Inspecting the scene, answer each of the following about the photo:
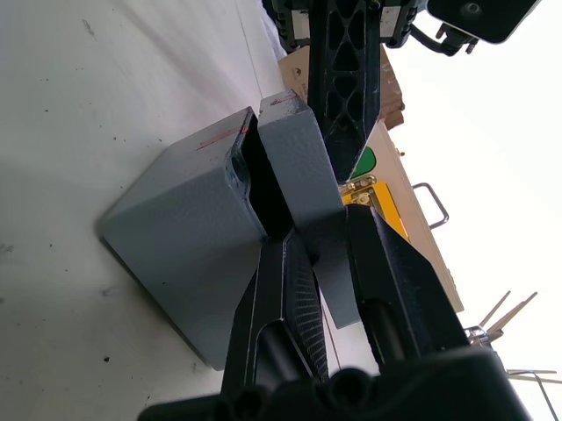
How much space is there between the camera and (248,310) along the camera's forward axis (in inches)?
2.74

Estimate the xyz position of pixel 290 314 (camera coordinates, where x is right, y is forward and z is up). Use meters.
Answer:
(0.002, 0.067, -0.021)

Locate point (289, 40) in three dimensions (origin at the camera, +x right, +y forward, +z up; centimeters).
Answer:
(0.4, 15.1, 7.4)

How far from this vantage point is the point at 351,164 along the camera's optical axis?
0.122m

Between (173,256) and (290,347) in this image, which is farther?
(173,256)

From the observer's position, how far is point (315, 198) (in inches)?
3.62

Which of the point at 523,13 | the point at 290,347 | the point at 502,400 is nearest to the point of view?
the point at 502,400

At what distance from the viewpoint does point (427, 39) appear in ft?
0.541

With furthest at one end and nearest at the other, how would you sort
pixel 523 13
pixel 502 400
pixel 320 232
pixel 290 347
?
pixel 523 13 → pixel 320 232 → pixel 290 347 → pixel 502 400

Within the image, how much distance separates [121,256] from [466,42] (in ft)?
0.560

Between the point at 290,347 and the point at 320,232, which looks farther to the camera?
the point at 320,232

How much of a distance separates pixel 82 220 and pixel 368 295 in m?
0.083

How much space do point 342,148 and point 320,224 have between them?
0.037m

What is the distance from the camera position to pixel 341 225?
0.311 ft

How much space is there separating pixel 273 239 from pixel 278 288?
21 millimetres

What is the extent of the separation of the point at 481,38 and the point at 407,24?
35 mm

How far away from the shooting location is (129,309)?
0.103 meters

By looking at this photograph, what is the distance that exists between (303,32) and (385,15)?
33 mm

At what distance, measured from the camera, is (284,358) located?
0.065 metres

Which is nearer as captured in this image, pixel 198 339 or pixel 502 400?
pixel 502 400

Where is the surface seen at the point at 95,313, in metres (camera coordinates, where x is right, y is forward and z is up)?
(-0.050, 0.092, -0.028)

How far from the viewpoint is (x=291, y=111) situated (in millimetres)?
90

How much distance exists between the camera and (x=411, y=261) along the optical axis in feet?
0.224
